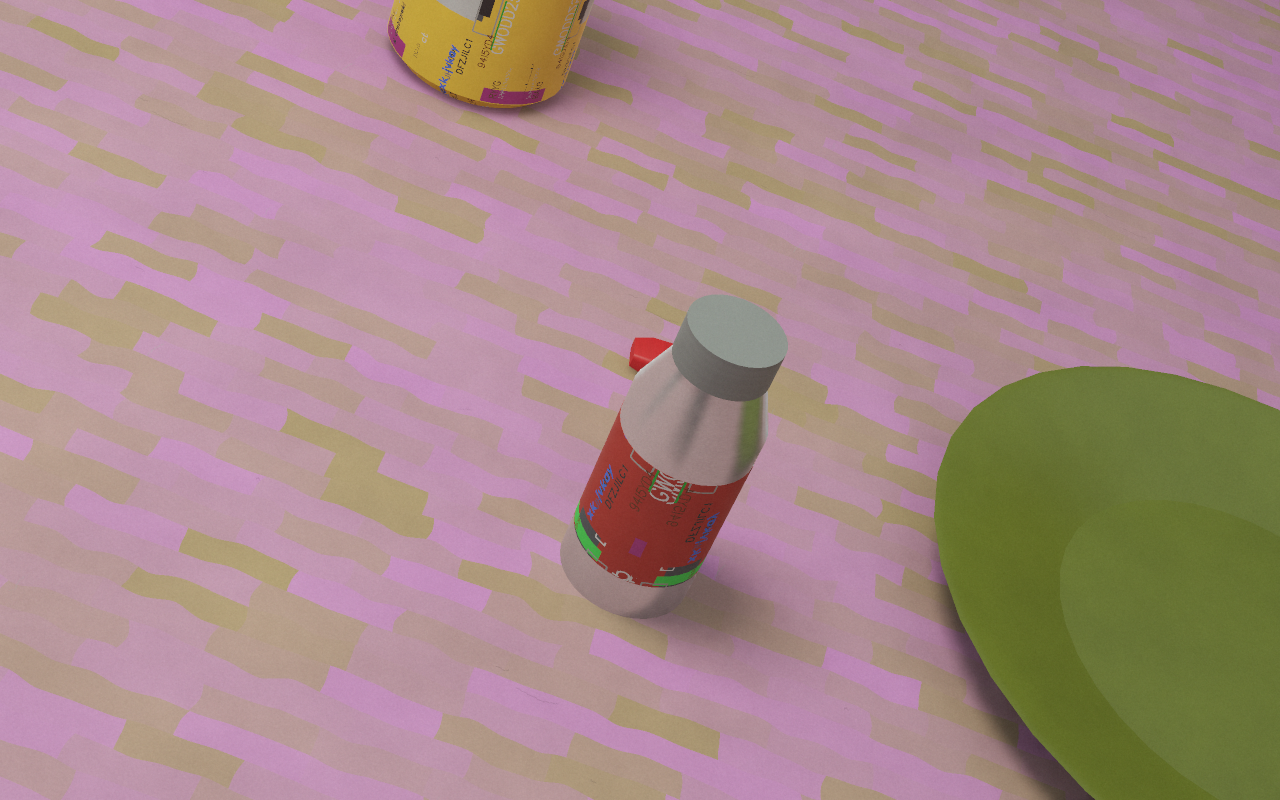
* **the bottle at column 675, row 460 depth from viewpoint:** 52.2 cm
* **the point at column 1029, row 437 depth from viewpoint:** 67.2 cm
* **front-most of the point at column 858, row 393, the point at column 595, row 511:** The point at column 595, row 511
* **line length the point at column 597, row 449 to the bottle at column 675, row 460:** 9.6 cm
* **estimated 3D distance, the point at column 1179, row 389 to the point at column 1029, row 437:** 8.5 cm
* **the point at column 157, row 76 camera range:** 68.4 cm
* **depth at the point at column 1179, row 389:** 72.0 cm
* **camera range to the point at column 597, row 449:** 61.5 cm
